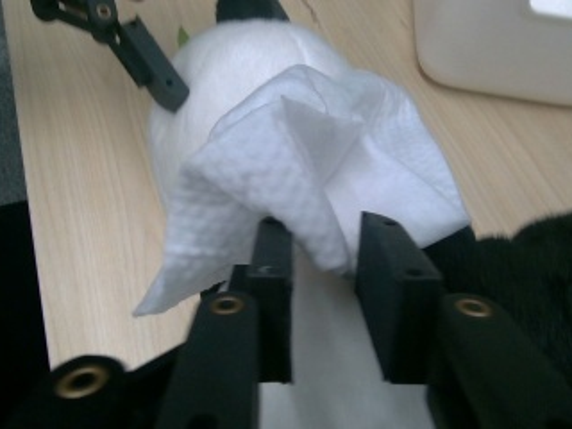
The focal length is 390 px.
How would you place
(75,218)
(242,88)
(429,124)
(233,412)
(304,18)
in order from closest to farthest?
(233,412), (242,88), (75,218), (429,124), (304,18)

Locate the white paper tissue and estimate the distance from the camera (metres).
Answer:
(302, 168), 0.098 metres

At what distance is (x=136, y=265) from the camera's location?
247 mm

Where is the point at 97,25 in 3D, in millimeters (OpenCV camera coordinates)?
(-77, -77, 157)

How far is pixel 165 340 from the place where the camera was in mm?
228

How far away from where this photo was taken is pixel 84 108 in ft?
0.98

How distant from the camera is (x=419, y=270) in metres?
0.07

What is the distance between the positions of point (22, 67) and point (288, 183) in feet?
1.05

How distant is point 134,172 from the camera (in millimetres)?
277

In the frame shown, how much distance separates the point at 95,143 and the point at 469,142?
290 mm

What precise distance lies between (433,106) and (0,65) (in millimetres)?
1331

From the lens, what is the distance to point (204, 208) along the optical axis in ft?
0.38

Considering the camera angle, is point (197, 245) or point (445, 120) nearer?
point (197, 245)

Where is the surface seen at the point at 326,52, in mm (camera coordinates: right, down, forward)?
(17, -68, 162)

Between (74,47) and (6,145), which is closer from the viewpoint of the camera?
(74,47)

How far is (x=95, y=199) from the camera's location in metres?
0.27

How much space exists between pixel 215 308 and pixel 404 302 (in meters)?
0.03

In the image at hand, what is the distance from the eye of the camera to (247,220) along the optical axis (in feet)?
0.38
